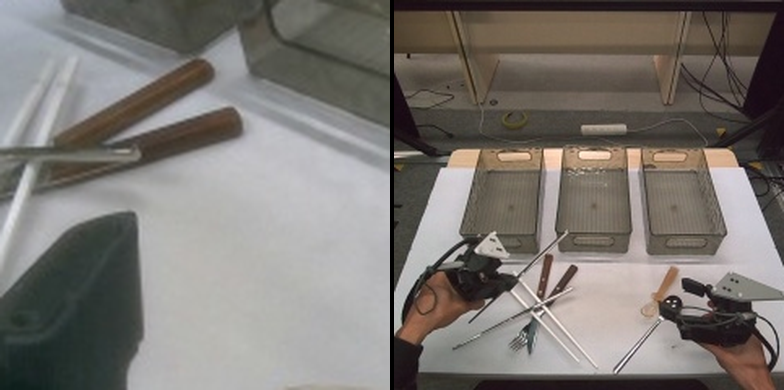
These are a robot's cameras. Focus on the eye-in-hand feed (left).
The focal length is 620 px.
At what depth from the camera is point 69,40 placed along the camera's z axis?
44.1 cm

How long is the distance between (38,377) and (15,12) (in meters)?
0.473

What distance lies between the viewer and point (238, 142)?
1.019 ft

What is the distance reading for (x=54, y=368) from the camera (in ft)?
0.223

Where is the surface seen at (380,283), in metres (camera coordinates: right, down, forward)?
(0.070, 0.034, 0.225)

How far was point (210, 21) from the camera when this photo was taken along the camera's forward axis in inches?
14.90

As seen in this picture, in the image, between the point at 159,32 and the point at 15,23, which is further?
the point at 15,23

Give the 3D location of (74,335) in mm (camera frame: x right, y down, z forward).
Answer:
(-14, 16, 73)

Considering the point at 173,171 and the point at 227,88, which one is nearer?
the point at 173,171

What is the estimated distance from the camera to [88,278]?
0.259ft

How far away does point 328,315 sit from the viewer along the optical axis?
0.222m

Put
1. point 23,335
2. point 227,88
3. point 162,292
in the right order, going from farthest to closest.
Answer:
point 227,88, point 162,292, point 23,335

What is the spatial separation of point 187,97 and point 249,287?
0.146m

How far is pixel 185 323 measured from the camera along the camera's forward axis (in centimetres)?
23.7

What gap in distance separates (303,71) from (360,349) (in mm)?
157

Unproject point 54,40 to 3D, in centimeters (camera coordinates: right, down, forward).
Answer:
(-9.5, -10.7, 44.6)

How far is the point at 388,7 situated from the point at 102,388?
20.7 centimetres

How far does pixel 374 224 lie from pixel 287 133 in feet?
0.254

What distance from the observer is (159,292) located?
0.252m

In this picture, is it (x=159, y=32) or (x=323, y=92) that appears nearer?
(x=323, y=92)

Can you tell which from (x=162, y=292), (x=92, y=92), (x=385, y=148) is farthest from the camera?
(x=92, y=92)

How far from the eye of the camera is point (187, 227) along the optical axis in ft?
0.901

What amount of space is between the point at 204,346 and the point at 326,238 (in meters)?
0.067
